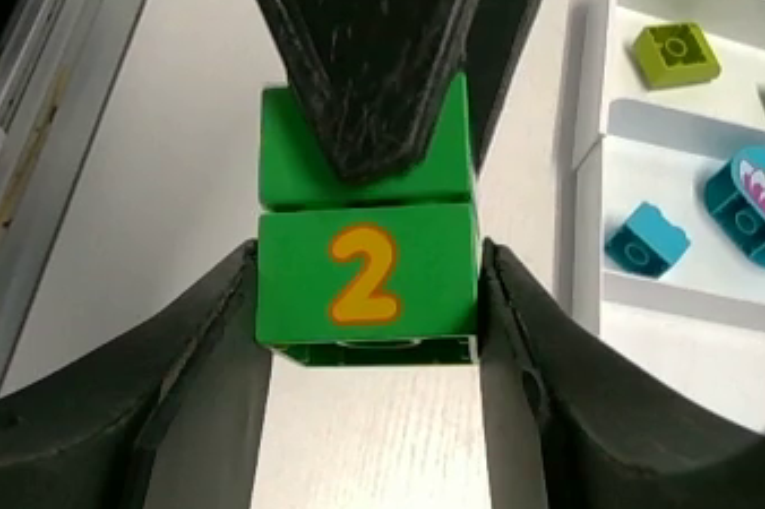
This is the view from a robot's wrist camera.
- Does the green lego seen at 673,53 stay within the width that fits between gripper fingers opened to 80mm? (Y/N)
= Y
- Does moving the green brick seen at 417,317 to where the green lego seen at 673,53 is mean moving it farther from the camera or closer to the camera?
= farther
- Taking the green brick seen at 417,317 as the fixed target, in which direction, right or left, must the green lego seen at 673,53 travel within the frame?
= left
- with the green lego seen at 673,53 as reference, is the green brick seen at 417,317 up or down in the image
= down
